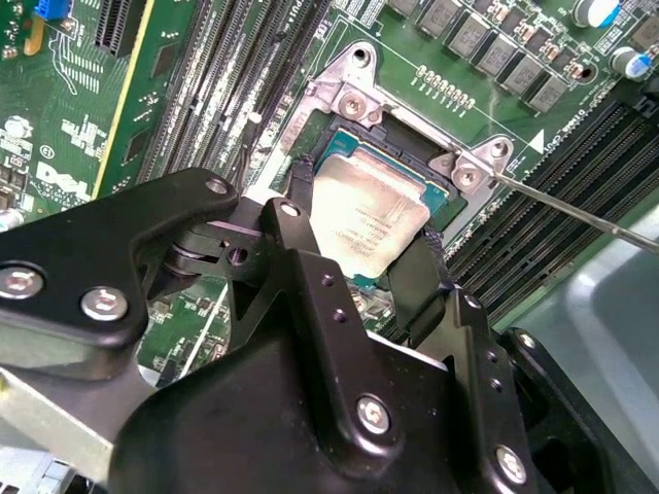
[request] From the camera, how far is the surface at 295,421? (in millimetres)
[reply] 62 mm
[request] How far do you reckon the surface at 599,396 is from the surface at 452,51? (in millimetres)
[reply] 123 mm
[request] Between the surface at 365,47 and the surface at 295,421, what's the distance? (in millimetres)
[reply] 107 mm
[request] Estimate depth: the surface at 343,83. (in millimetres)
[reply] 128 mm
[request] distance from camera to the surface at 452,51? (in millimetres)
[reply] 123 mm
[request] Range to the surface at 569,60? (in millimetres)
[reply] 122 mm
